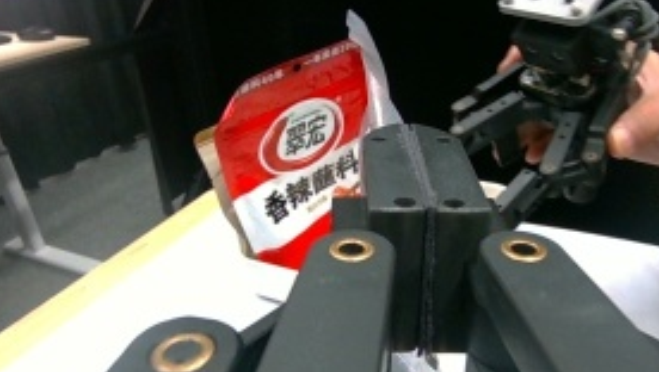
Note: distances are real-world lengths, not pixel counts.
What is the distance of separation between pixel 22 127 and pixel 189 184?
104.1 centimetres

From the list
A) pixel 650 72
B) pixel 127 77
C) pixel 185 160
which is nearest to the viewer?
pixel 650 72

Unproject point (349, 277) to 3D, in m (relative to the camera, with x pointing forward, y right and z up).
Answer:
(0.072, 0.003, -0.013)

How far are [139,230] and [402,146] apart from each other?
6.360ft

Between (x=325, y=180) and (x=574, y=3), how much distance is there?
273 mm

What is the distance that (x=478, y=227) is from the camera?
86 mm

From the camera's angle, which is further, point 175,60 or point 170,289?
point 175,60

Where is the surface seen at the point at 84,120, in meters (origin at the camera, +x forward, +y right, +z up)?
(2.433, -1.097, 0.296)

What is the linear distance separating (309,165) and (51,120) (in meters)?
2.19

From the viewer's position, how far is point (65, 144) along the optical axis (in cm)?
237.7

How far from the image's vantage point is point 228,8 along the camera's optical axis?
3.943 feet

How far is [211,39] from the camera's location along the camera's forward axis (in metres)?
1.25

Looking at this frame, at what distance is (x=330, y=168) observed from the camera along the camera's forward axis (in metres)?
0.49

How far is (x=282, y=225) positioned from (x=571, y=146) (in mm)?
261

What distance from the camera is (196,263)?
0.57 metres

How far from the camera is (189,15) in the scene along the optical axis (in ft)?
3.93

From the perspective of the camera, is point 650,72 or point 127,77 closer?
point 650,72

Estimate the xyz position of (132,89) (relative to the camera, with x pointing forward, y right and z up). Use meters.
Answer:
(2.624, -0.956, 0.473)

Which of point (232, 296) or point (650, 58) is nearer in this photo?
point (650, 58)

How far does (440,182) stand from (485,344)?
30 mm

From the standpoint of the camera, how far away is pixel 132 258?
59.1 centimetres

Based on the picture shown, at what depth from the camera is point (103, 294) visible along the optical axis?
21.01 inches

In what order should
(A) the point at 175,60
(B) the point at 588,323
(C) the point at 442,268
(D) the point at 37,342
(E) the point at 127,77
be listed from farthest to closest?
(E) the point at 127,77
(A) the point at 175,60
(D) the point at 37,342
(C) the point at 442,268
(B) the point at 588,323
